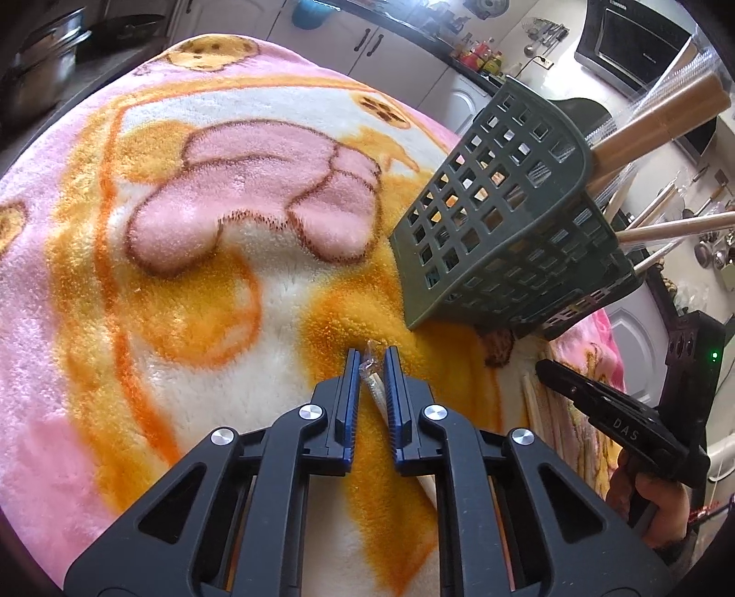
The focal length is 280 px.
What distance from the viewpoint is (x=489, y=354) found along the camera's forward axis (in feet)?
0.538

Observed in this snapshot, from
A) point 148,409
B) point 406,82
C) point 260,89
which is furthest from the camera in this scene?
point 406,82

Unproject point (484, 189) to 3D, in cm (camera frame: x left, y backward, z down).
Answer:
(-5.2, -11.1, -4.5)

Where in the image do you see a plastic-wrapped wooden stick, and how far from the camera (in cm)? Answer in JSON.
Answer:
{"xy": [373, 385], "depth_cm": 11.4}

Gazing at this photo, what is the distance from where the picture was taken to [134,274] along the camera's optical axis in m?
0.085

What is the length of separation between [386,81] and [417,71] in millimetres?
165

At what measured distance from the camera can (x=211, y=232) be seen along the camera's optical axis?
112 mm

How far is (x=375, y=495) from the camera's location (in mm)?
90

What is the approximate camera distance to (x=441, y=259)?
0.429ft

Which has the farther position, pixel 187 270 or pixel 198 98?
pixel 198 98

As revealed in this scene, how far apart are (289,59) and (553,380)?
503mm

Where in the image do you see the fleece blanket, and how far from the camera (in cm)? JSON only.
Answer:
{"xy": [183, 256], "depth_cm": 10.0}

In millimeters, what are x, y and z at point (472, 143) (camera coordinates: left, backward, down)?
(-52, -118, -73)

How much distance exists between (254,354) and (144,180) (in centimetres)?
11.1

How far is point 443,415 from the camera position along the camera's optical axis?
0.247ft

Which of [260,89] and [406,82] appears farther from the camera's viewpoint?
[406,82]

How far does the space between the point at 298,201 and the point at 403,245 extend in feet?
0.214

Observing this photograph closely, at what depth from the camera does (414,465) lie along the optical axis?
0.063 m

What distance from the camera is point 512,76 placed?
113.9 cm
